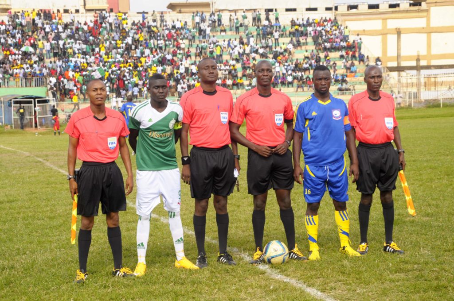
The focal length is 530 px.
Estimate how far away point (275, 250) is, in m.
6.543
